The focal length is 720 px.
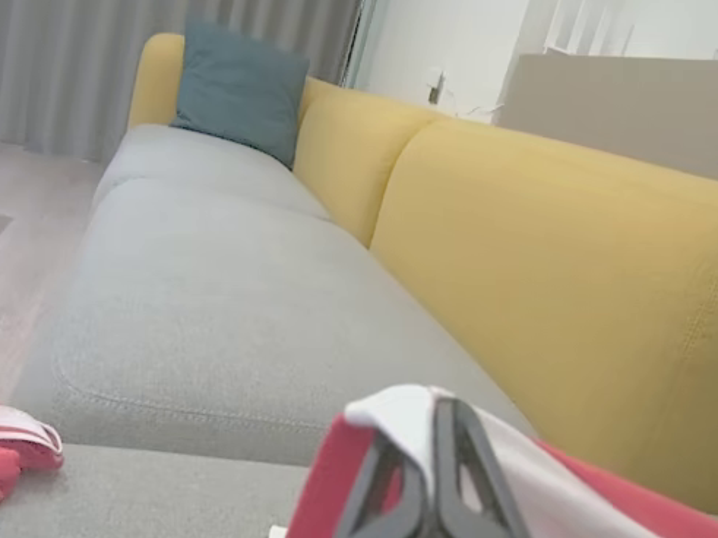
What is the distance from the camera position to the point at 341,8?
147.75 inches

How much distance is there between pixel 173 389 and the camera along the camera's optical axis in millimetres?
667

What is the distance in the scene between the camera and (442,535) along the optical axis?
0.077 meters

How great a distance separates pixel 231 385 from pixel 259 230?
0.637m

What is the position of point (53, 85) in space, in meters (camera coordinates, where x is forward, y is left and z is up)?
(3.546, 1.402, 0.836)

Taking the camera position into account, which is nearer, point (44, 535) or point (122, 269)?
point (44, 535)

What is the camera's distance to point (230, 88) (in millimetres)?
2778

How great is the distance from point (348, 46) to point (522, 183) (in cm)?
287.4

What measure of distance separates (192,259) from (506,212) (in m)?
0.484

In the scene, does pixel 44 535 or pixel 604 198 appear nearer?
pixel 44 535

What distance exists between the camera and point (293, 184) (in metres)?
2.187

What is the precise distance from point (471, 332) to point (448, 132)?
0.555m

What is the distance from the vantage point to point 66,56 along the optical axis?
3528 millimetres

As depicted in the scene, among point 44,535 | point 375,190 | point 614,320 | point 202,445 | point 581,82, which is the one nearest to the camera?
point 44,535

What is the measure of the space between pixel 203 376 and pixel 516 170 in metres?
0.669

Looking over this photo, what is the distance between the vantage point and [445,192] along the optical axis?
139.6 cm

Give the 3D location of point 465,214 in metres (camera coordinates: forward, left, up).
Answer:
(1.277, -0.191, 0.096)

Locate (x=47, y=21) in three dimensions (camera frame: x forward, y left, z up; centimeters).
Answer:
(347.4, 138.9, 110.3)

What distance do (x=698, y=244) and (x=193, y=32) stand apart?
2.448m

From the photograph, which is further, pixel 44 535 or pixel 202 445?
pixel 202 445

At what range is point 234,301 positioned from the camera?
88.1 cm

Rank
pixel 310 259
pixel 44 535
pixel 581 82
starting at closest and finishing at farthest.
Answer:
pixel 44 535, pixel 310 259, pixel 581 82

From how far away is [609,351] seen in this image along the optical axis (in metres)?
0.807
